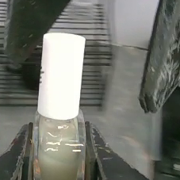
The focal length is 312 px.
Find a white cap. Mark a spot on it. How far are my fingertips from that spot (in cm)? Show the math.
Where the fingertips would meet: pixel (62, 131), depth ~ 14.9 cm
White cap: pixel (61, 72), depth ~ 11.1 cm
Forward = object depth - fingertip depth = 11.1 - 14.9 = -3.8 cm
Right of the fingertips ~ 0.0 cm
Down from the fingertips ~ -2.6 cm
Total distance = sqrt(forward**2 + right**2 + down**2) = sqrt((-3.8)**2 + 0.0**2 + (-2.6)**2) = 4.6 cm
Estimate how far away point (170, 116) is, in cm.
59.8
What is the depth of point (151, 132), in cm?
65.6
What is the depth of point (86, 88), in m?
0.72
